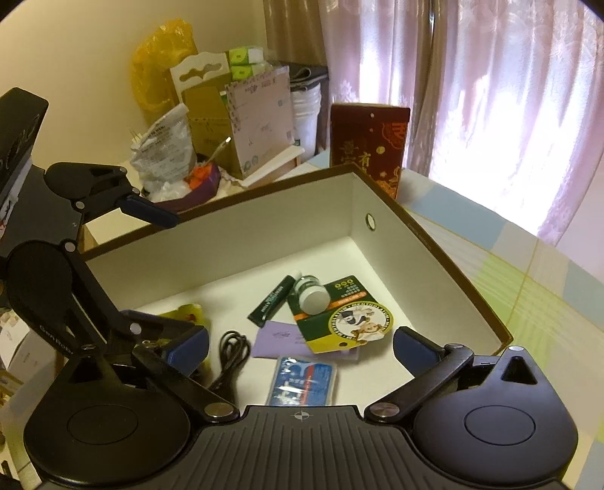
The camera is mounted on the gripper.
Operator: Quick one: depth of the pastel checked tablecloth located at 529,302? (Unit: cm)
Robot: Estimated at 27.0 cm.
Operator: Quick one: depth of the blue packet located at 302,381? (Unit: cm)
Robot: Estimated at 23.7 cm.
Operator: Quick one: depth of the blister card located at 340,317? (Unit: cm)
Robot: Estimated at 28.4 cm.
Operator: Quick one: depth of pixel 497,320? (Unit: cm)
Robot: Estimated at 16.3 cm.
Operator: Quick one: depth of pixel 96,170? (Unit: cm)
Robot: Estimated at 15.3 cm.
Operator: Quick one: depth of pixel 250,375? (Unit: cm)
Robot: Estimated at 27.0 cm.
